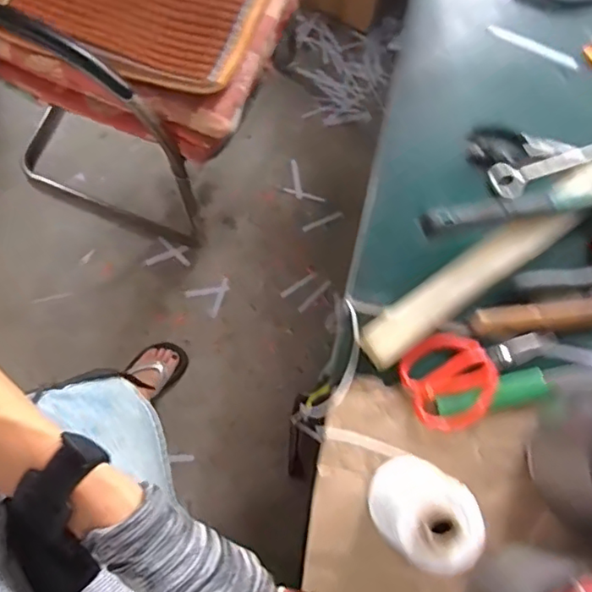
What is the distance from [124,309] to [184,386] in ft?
0.803

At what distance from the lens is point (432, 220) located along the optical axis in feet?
1.923

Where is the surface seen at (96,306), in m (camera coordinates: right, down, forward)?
(-0.486, 0.027, 1.346)

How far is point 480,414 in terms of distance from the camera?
22.75 inches

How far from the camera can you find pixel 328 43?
1.539m

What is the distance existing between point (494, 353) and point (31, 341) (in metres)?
1.089

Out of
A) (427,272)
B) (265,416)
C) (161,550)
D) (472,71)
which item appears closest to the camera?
(161,550)

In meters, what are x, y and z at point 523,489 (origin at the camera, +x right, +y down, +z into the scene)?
(0.235, 0.201, 0.586)

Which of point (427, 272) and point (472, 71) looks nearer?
point (427, 272)

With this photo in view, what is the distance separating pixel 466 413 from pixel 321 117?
1083 millimetres

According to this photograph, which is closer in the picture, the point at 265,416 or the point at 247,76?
the point at 247,76

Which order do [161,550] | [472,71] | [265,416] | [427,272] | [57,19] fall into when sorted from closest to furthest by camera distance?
[161,550]
[427,272]
[472,71]
[57,19]
[265,416]

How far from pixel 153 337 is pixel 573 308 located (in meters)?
0.962

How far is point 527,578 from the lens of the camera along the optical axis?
0.458 meters

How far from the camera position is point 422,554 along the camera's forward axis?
0.411m

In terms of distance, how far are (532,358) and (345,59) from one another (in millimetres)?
1162

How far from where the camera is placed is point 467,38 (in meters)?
0.726

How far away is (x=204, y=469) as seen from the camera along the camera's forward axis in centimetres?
125.7

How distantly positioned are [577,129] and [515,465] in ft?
1.382

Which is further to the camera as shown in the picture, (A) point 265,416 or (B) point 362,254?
(A) point 265,416

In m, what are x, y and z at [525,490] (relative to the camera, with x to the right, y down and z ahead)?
(0.238, 0.202, 0.586)

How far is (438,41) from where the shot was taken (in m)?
0.724

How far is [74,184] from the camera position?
1.370m
